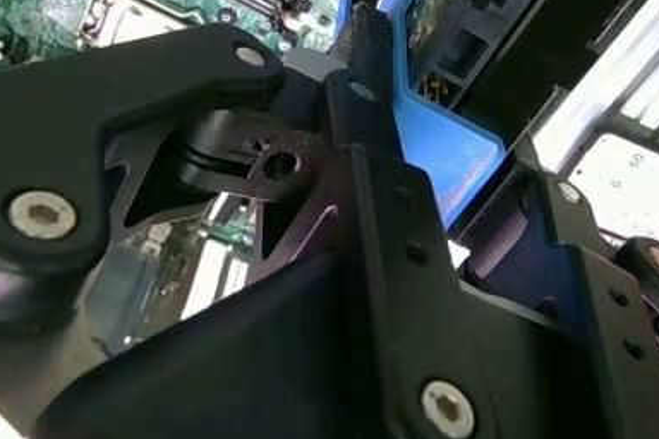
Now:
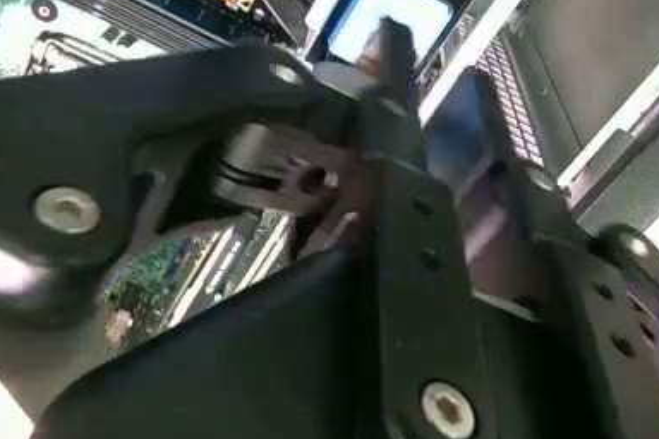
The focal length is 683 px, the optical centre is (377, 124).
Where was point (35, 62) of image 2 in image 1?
[97, 1]
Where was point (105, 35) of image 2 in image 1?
out of view
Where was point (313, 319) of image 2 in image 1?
on the gripper
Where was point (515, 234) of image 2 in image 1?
on the gripper
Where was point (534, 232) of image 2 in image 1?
on the gripper
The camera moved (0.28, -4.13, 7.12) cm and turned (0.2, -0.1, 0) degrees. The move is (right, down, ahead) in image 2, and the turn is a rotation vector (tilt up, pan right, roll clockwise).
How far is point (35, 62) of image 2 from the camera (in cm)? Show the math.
Same point in image 1: (97, 1)
Lens distortion: small
With the camera's turn undone = (97, 1) rotated by (-0.2, 0.1, 0) degrees = (99, 4)
Parallax in x = 99 - 35 = 64 px
Pixels from centre = 99 - 377 = -278 px
Depth = (focal length · move right - pixels from centre · move ahead) / parallax = (683 · 0.28 - (-278) · 7.12) / 64 = (191.24 - (-1979.36)) / 64 = 2170.6 / 64 = 33.9 cm
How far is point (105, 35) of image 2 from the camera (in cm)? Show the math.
Same point in image 1: out of view, so can't triangulate
Depth by eye ≈ 32.2 cm
